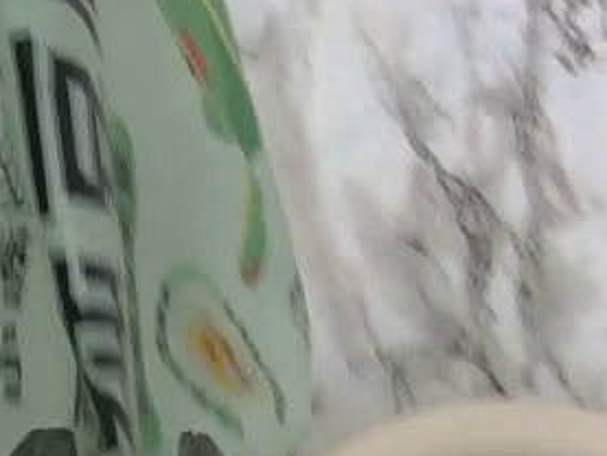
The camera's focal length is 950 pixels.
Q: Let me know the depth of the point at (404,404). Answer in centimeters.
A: 29.5
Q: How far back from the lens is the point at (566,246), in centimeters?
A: 31.6
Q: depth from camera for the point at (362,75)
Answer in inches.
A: 13.0
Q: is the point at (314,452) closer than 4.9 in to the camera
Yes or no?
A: no
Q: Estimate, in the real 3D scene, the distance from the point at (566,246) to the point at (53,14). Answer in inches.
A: 7.7
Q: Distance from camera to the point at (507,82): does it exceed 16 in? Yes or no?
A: no
